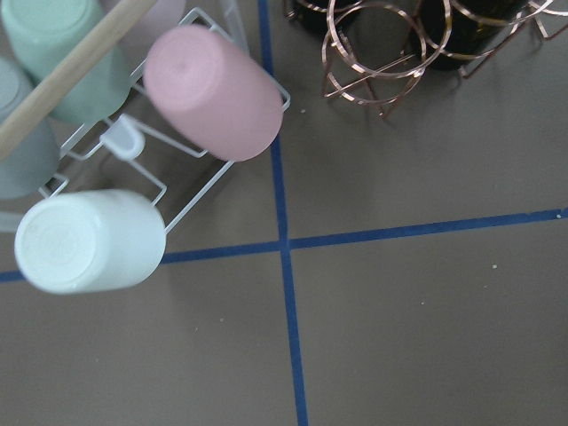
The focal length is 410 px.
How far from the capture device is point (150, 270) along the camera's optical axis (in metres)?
0.308

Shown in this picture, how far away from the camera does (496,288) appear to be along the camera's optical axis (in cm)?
39.3

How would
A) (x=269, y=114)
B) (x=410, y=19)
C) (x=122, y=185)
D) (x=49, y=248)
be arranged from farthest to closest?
1. (x=122, y=185)
2. (x=410, y=19)
3. (x=269, y=114)
4. (x=49, y=248)

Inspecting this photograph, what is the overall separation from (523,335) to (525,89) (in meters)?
0.237

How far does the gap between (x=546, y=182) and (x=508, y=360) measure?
0.571ft

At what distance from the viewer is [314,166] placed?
0.402 m

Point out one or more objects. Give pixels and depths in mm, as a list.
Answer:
- white cup (90,240): 242 mm
- pink cup (214,93): 259 mm

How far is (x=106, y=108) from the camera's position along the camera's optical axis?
274 millimetres

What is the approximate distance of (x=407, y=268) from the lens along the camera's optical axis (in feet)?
1.298

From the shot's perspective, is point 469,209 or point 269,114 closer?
point 269,114

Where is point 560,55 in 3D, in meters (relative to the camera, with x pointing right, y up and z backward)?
(0.269, 0.156, -0.400)

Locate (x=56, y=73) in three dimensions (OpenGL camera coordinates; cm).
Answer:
(-11.4, 7.1, -20.5)

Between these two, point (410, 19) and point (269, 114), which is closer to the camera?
point (269, 114)

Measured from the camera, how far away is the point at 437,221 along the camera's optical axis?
15.62 inches

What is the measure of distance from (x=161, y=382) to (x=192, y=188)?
0.190 meters

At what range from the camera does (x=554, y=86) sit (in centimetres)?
39.9

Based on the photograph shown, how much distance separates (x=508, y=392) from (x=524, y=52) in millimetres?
327

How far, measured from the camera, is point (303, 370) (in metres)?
0.394
